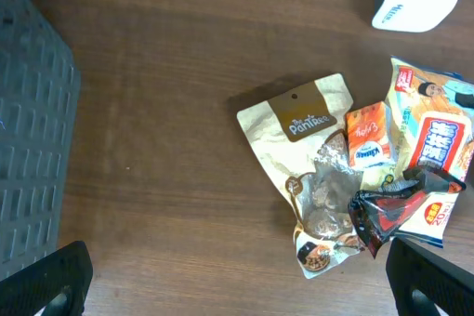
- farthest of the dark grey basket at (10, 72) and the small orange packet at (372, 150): the small orange packet
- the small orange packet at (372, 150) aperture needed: 4.7 cm
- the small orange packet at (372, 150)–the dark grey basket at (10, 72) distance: 36.7 cm
